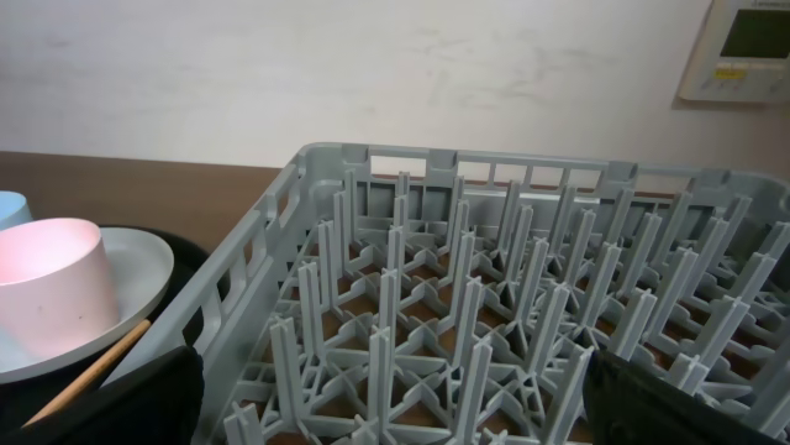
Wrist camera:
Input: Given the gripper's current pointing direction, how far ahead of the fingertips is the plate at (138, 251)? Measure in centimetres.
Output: 27.7 cm
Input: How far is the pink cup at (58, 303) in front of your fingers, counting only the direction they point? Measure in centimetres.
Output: 15.2 cm
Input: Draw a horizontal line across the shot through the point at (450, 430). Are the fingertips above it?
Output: yep
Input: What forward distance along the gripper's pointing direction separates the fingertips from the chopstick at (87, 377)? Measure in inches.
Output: 5.0 in
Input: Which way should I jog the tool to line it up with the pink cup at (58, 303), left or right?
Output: left
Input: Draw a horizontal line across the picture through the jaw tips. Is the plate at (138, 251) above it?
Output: yep
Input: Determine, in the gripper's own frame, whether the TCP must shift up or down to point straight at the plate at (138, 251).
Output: down
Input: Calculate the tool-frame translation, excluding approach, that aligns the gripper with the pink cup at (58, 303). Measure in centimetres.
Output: 23.1 cm left and 9.4 cm down
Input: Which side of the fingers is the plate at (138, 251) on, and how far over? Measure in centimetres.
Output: 25.5 cm left
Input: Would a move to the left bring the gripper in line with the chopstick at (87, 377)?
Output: yep
